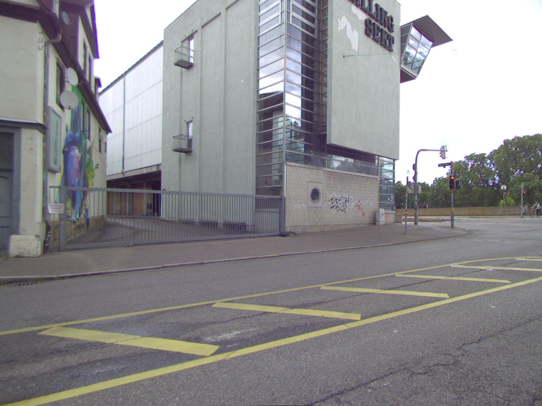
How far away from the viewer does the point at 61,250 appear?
10.5 m

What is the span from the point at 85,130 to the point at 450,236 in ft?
62.2

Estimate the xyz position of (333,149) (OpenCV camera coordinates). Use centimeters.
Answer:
(397, -326, 2081)

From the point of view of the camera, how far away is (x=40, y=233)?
10.1 metres

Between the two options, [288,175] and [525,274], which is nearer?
[525,274]

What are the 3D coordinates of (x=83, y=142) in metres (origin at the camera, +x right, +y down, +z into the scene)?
(-9.26, -2.89, 16.97)

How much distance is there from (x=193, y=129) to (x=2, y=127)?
50.1 feet

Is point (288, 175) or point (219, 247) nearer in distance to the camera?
point (219, 247)

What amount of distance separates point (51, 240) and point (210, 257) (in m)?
5.58

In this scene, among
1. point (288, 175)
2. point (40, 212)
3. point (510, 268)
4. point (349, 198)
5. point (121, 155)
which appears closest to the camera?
point (510, 268)

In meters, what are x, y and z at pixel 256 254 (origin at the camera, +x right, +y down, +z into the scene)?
(-0.44, 1.56, 10.48)

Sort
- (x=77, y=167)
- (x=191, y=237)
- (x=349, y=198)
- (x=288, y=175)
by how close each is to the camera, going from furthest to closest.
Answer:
(x=349, y=198), (x=288, y=175), (x=77, y=167), (x=191, y=237)

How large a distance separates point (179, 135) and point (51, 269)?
18866 mm

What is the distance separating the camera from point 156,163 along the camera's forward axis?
3220cm

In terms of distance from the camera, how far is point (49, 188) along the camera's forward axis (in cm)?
1139

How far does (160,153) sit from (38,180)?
18263mm

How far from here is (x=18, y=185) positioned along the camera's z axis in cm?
965

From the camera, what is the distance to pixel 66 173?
13.7m

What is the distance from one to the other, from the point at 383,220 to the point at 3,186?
21.9 metres

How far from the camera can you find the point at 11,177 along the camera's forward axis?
9644mm

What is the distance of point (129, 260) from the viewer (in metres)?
9.20

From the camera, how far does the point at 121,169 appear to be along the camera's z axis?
39215 mm

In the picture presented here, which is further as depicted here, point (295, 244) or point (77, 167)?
point (77, 167)
